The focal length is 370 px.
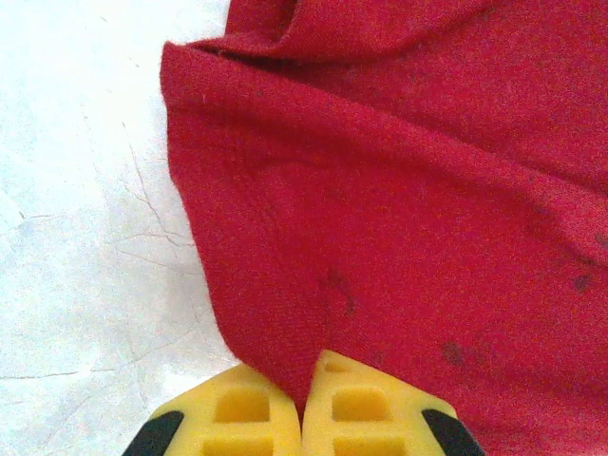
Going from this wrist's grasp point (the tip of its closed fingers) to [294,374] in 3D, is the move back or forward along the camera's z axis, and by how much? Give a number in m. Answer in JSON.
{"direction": "back", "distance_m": 0.018}

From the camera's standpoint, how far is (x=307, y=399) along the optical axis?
0.067 m

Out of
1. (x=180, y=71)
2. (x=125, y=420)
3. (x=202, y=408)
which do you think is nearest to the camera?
(x=202, y=408)

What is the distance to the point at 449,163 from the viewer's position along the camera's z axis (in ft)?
0.418

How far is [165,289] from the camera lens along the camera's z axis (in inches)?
5.08

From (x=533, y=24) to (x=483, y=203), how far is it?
72 millimetres

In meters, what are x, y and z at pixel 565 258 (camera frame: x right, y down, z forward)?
(0.105, 0.012, 0.145)

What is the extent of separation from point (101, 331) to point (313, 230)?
0.080 m

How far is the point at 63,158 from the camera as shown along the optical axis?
0.121 metres

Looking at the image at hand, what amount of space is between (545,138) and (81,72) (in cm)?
16.8

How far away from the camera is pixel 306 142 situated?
0.122 meters

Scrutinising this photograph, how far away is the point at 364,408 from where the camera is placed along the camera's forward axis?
72 mm

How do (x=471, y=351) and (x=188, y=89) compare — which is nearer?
(x=188, y=89)

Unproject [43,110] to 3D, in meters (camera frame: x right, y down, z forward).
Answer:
(-0.082, -0.038, 0.118)

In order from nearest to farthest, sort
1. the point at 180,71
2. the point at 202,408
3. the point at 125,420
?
the point at 202,408
the point at 180,71
the point at 125,420

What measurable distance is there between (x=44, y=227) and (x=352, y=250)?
10.4 cm

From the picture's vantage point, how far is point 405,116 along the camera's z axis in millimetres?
133

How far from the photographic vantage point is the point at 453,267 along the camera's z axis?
0.457 feet

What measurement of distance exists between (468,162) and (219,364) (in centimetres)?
11.3

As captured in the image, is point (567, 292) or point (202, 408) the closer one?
point (202, 408)

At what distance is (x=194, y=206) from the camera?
0.114 metres

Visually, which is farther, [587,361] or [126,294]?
[587,361]

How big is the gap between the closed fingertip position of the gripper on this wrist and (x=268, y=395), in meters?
0.025

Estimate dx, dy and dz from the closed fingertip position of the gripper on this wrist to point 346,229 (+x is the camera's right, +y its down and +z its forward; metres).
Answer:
(0.016, -0.035, 0.039)

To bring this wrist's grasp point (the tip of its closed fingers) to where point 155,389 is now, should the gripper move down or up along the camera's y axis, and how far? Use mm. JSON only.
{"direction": "down", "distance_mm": 21}

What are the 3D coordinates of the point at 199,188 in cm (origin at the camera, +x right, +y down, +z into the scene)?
(-3.1, -1.3, 11.6)

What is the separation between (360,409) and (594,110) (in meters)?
0.151
